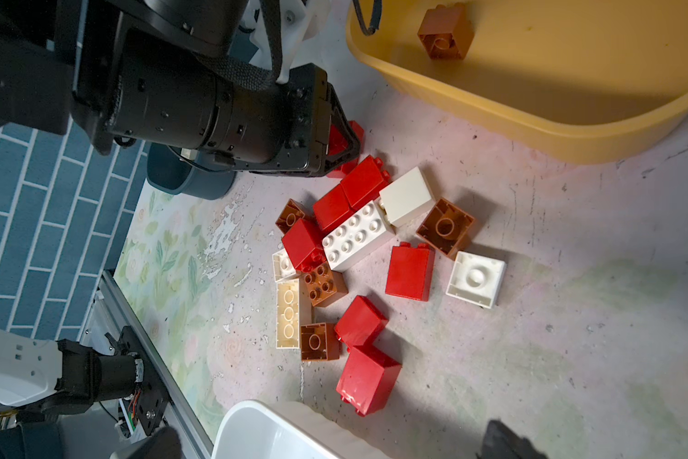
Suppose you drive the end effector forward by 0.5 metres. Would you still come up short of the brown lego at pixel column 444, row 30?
Nope.
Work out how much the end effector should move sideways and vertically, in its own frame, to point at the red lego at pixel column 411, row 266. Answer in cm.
It's 7.1 centimetres to the right and 2.8 centimetres down.
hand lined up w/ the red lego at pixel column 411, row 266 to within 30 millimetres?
Nope.
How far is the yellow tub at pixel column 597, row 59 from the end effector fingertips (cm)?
27.9 centimetres away.
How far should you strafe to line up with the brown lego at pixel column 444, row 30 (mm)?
94 millimetres to the right or so.
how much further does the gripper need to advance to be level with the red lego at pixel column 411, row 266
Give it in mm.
Around 158 millimetres forward.
